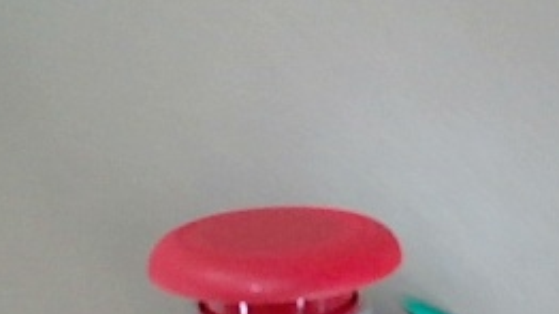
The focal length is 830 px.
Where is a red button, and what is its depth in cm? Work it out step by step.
Location: (272, 268)
Opposite edges: (150, 271), (393, 271)
Apparent span = 393 - 150 = 243 px
Actual span: about 3.7 cm
Depth = focal length * actual span / apparent span = 830 * 3.7 / 243 = 12.6 cm
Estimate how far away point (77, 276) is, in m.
0.39
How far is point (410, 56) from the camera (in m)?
0.37
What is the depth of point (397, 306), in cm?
37.2
